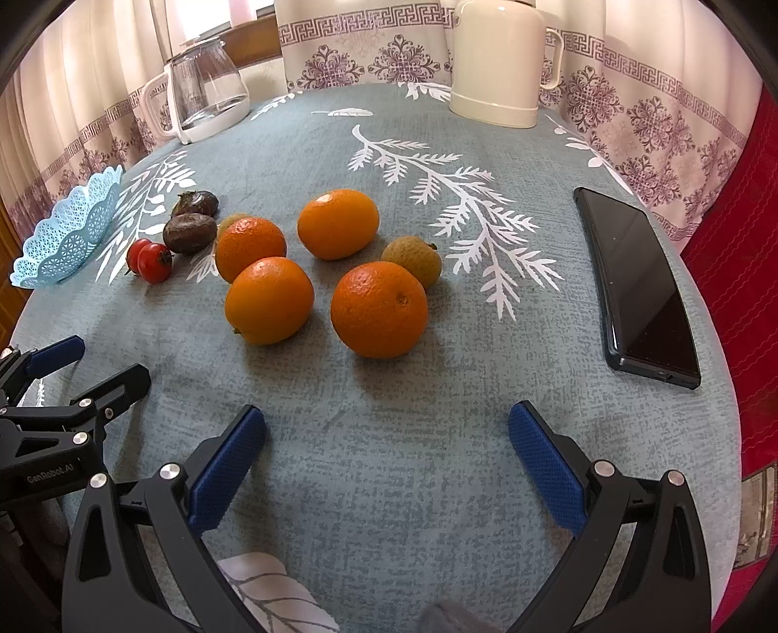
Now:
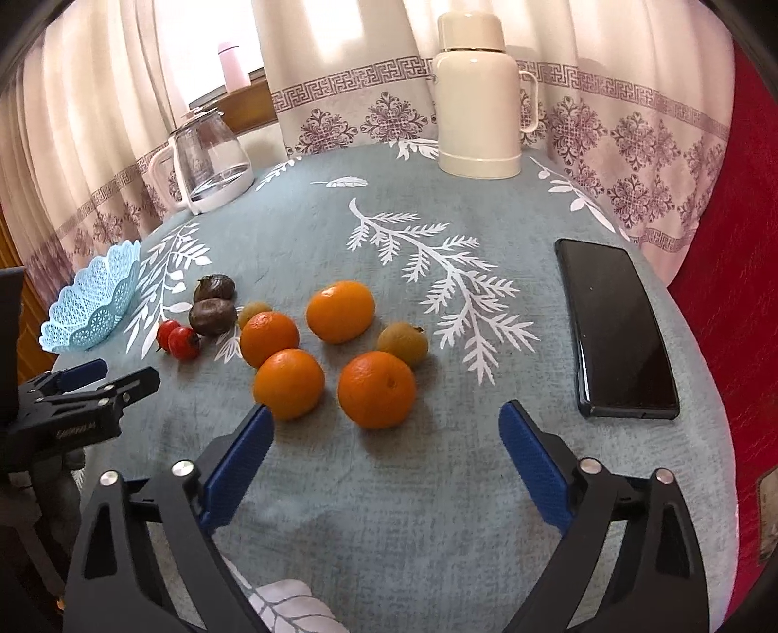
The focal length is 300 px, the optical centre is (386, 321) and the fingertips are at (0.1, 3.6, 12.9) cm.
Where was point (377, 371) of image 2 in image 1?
[384, 281]
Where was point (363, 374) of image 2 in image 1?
[366, 283]
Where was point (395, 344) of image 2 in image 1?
[404, 258]
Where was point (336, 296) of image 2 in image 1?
[333, 204]
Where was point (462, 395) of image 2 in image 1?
[479, 328]
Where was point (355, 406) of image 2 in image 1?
[353, 324]
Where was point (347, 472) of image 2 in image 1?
[337, 414]
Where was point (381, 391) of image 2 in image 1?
[388, 306]
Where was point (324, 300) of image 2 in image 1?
[318, 207]
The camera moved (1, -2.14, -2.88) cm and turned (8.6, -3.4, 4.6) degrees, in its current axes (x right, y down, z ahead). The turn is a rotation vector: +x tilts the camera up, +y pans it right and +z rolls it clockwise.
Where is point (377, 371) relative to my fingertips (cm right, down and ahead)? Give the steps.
Same point in image 1: (384, 281)
Lens distortion: small
Corrected for the turn = (384, 281) rotated by (-8.6, 3.4, -4.6) degrees = (400, 326)
Shift in y = 326 - 371 = -45 px
Pixels from centre = 326 - 321 = 5 px
Depth = (focal length · move down - pixels from centre · move ahead) / shift = (300 · (-2.14) - 5 · (-2.88)) / (-45) = (-642 - (-14.4)) / (-45) = -627.6 / (-45) = 13.9 cm
Right of the camera = (x - centre x) · depth / focal length = (377 - 386) · 13.9 / 300 = -0.4 cm
Down from the camera = (y - centre y) · depth / focal length = (371 - 321) · 13.9 / 300 = 2.3 cm
From the fingertips = (right, down, depth) - fingertips = (-0.4, 2.3, 13.9) - (0.1, 3.6, 12.9) = (-0.5, -1.3, 1.0) cm
Between the fingers? maybe
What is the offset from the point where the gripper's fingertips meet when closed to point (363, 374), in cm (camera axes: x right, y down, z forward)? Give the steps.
Same point in image 1: (366, 283)
Lens distortion: small
Corrected for the turn = (366, 283) rotated by (-8.6, 3.4, -4.6) degrees = (383, 329)
Shift in y = 329 - 374 = -45 px
Pixels from centre = 329 - 321 = 8 px
Depth = (focal length · move down - pixels from centre · move ahead) / shift = (300 · (-2.14) - 8 · (-2.88)) / (-45) = (-642 - (-23.04)) / (-45) = -618.96 / (-45) = 13.8 cm
Right of the camera = (x - centre x) · depth / focal length = (363 - 386) · 13.8 / 300 = -1.1 cm
Down from the camera = (y - centre y) · depth / focal length = (374 - 321) · 13.8 / 300 = 2.4 cm
From the fingertips = (right, down, depth) - fingertips = (-1.1, 2.4, 13.8) - (0.1, 3.6, 12.9) = (-1.2, -1.2, 0.9) cm
Between the fingers? maybe
